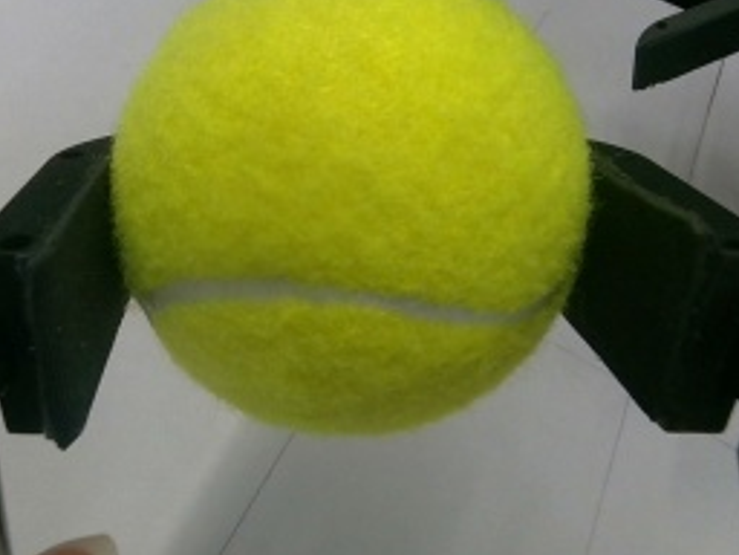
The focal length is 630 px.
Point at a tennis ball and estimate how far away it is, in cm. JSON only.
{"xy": [353, 148], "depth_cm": 7.3}
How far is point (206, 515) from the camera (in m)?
0.171
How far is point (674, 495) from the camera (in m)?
0.198
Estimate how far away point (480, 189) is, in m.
0.075
